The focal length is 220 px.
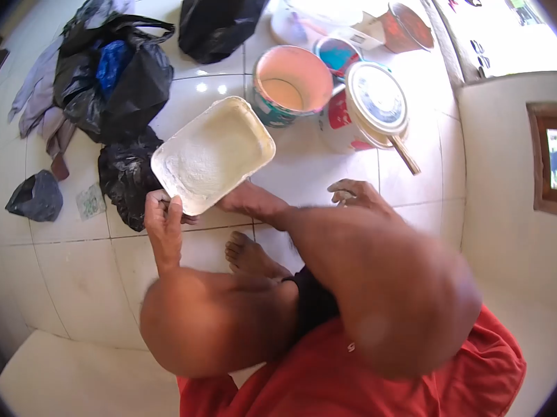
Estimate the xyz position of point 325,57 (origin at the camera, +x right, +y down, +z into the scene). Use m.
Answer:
(0.137, -0.435, 0.496)

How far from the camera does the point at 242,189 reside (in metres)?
0.460

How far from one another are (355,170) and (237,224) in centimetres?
36.7

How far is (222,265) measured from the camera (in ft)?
1.702

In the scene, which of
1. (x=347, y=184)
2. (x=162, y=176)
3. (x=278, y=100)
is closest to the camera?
(x=162, y=176)

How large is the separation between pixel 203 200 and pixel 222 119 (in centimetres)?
16.4

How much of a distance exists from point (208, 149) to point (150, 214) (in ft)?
0.544

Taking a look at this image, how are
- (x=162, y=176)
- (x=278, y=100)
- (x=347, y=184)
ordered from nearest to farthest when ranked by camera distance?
(x=162, y=176) < (x=347, y=184) < (x=278, y=100)

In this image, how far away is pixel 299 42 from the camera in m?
0.454

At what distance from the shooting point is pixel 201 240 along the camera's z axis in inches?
19.65

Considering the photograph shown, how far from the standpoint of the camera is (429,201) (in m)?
0.713

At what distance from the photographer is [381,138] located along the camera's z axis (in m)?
0.405

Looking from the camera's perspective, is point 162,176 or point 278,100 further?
point 278,100

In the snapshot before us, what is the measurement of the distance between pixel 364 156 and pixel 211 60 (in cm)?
51.2

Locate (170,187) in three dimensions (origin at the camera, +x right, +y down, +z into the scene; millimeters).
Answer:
(-185, -36, 337)

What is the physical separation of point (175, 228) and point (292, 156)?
366 millimetres

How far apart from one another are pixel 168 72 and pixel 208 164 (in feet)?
0.920

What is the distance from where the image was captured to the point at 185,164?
38.1cm

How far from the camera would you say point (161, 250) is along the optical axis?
29.2 cm

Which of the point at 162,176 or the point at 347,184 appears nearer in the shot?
the point at 162,176

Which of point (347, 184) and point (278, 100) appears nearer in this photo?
point (347, 184)

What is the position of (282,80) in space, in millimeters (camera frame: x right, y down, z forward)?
(12, -342, 501)

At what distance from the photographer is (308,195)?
587mm
